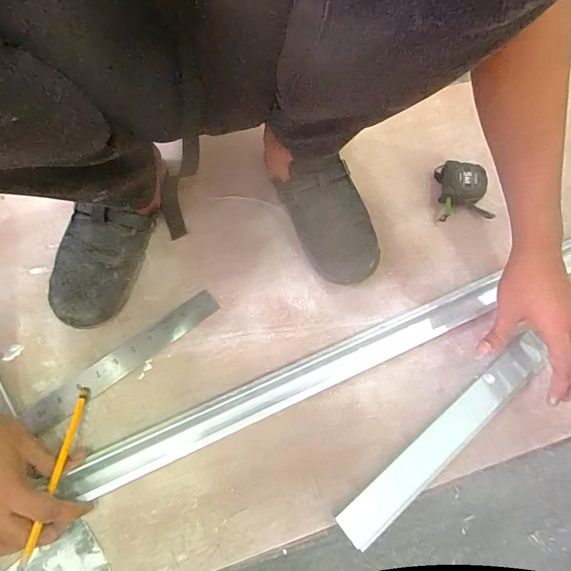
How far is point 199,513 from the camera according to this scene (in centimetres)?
39.3

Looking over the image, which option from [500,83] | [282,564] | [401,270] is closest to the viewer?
[500,83]

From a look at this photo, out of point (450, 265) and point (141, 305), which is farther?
point (450, 265)

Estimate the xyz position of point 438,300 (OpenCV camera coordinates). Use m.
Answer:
(0.216, 0.022, 0.490)

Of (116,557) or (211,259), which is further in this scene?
(211,259)

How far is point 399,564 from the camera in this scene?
1.393 feet

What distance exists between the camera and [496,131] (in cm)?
37.0

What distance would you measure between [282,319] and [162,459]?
0.225m

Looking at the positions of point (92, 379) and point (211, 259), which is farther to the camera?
point (211, 259)

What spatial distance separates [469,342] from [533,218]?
7.43 inches

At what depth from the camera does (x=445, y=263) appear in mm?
534

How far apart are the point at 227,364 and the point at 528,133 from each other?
426 millimetres

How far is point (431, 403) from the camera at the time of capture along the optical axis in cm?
45.0

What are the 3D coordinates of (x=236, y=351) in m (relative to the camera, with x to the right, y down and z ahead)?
(-0.065, 0.089, 0.464)

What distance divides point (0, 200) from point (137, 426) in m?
0.422

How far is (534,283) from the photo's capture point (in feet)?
1.239

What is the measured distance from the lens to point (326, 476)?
0.413 metres

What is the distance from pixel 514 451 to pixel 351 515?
217 mm

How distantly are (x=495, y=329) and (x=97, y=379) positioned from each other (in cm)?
49.8

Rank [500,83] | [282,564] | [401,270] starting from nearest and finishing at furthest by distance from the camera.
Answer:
[500,83] → [282,564] → [401,270]

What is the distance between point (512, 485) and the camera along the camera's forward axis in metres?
0.467

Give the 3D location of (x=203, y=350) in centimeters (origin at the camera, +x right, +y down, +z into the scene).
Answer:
(-11.0, 8.7, 46.4)

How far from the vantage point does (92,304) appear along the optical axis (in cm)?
44.6
